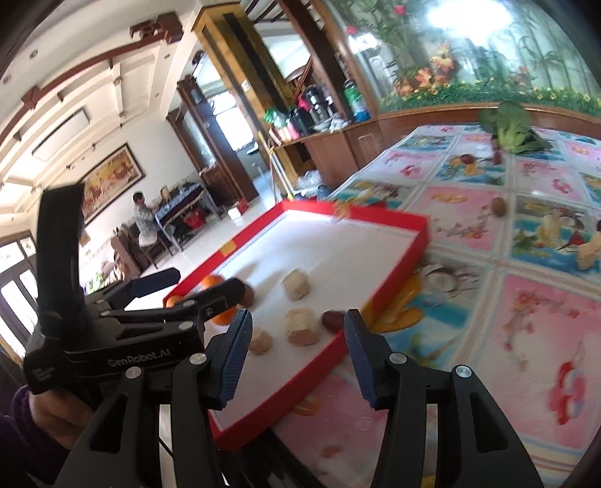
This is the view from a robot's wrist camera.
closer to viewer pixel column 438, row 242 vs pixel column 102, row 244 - Pixel column 438, row 242.
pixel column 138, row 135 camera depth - 11.4 feet.
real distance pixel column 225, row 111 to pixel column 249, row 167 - 4.4 feet.
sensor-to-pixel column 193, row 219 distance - 12.2 feet.
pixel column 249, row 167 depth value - 13.9 feet.
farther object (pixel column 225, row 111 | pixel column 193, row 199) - Pixel column 225, row 111.
